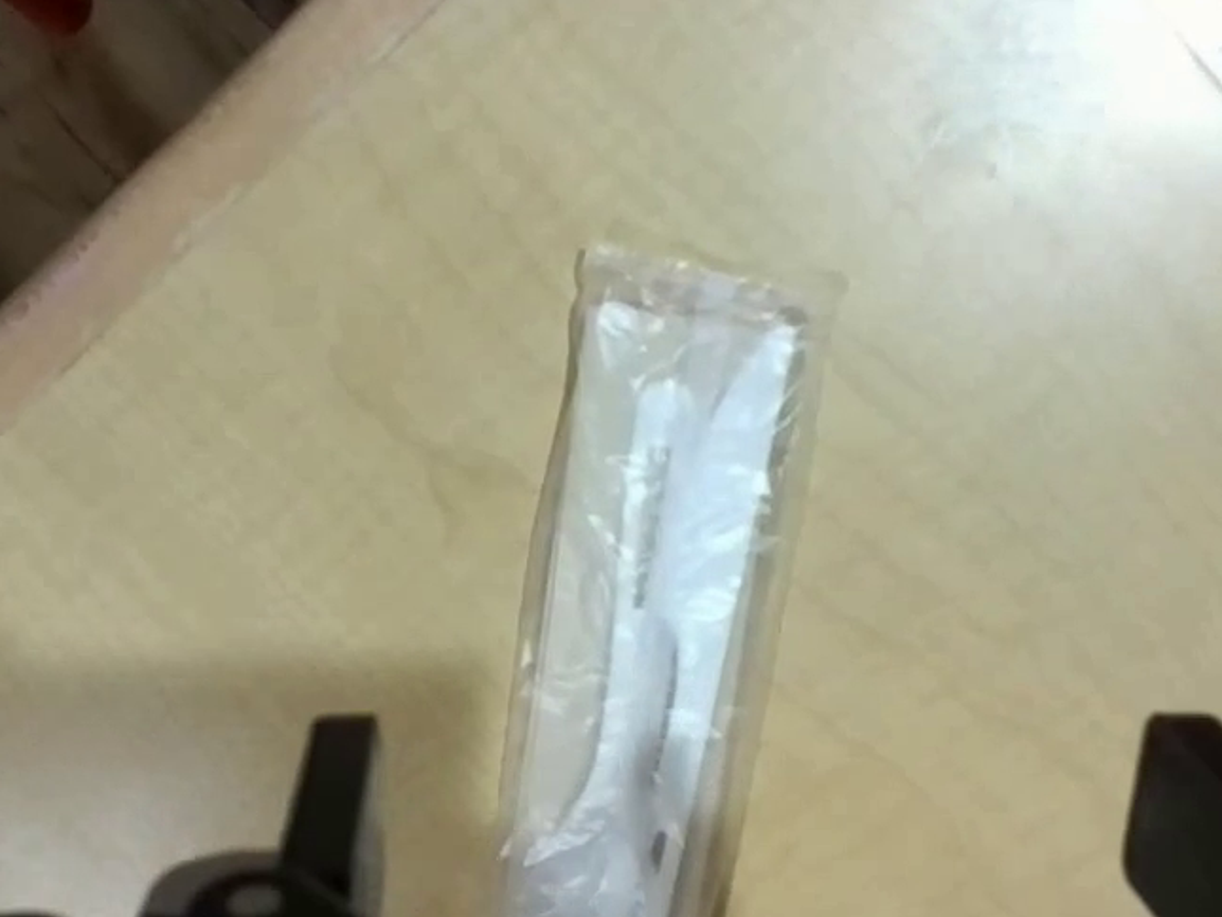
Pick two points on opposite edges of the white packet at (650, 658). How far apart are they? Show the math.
True span ≈ 5.7 cm
Opposite edges: (519, 636), (765, 678)
Span in the image = √((765 - 519)² + (678 - 636)²) = 250 px
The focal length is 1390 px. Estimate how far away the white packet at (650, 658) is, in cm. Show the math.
Distance from the camera = focal length · true span / span in the image = 1390 · 5.7 / 250 = 31.7 cm
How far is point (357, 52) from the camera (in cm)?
29.9
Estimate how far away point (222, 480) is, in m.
0.320
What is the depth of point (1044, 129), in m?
0.289
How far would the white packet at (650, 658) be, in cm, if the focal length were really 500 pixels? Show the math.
Distance from the camera = focal length · true span / span in the image = 500 · 5.7 / 250 = 11.4 cm
